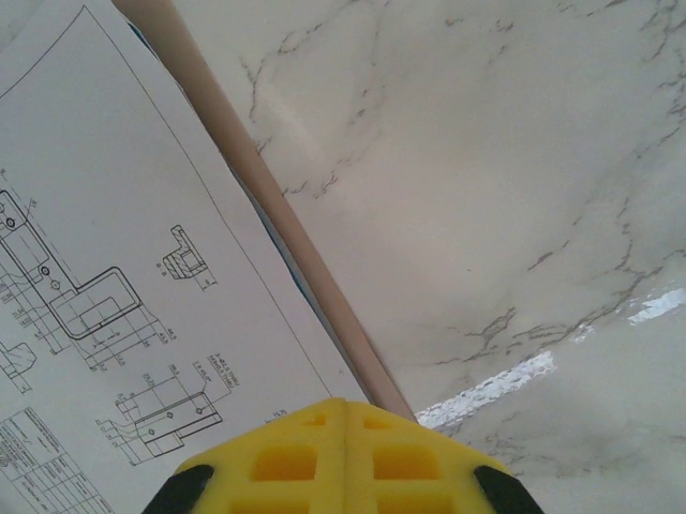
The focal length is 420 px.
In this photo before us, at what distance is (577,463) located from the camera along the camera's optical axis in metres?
0.146

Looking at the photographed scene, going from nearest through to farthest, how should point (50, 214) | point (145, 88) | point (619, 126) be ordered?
point (619, 126) < point (145, 88) < point (50, 214)

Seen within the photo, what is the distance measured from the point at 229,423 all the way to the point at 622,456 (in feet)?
0.476

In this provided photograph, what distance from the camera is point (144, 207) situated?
0.501 feet

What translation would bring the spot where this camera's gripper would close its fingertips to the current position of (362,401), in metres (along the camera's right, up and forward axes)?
(0.007, -0.016, 0.062)

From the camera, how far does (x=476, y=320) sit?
13.9 centimetres

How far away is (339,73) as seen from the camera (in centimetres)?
12.6

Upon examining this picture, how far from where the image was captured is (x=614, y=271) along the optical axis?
0.412 ft

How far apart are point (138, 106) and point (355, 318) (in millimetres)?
104

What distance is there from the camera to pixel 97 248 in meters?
0.163

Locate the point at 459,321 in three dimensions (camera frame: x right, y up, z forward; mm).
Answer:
(39, -20, 140)

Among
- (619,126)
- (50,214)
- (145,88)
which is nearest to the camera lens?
(619,126)

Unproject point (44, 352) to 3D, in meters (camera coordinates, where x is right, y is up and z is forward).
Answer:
(-0.131, -0.041, 0.184)

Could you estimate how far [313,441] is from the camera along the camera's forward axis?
0.236 feet

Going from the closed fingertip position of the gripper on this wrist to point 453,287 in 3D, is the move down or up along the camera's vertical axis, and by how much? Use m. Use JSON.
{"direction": "up", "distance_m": 0.027}

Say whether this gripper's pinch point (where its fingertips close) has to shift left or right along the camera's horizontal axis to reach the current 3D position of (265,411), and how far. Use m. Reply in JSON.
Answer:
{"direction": "left", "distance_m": 0.032}

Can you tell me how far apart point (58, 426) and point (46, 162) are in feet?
0.405

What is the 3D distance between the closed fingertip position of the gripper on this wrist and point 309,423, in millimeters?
15

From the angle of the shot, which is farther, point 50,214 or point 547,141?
point 50,214

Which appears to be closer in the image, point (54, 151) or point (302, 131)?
point (302, 131)

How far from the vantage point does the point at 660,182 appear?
0.116 meters

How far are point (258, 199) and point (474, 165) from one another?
0.070 m

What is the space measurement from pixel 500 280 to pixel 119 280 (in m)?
0.141

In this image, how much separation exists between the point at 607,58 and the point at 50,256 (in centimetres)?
20.3

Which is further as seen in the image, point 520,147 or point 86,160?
point 86,160

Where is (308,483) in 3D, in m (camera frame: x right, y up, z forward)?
(-0.005, -0.032, 0.060)

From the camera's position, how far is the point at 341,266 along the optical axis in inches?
5.65
